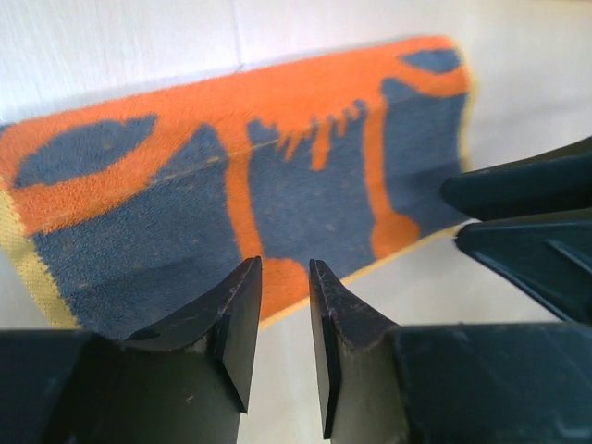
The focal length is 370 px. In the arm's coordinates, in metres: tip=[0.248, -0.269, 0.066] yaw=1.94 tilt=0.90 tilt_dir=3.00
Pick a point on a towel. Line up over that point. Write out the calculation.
Towel: pixel (136, 198)
Where the gripper would land: (235, 238)
Offset right in the image: about -0.046 m
Offset up in the image: about 0.023 m
Image right, in the arm's axes = (cos(yaw), sin(yaw)) = (cos(1.94), sin(1.94)) = (-0.361, 0.933)
Image up, in the arm's axes = (-sin(yaw), cos(yaw)) = (-0.933, -0.361)
Move = offset right * image right + offset up * image up = -0.046 * (-0.361, 0.933) + 0.023 * (-0.933, -0.361) = (-0.005, -0.051) m
Target = tip + move = (0.248, -0.269) + (-0.005, -0.051) = (0.243, -0.320) m
Length of the move = sqrt((-0.005)^2 + (-0.051)^2) = 0.051 m
Already lined up (within 0.02 m)? 0.051 >= 0.02, so no
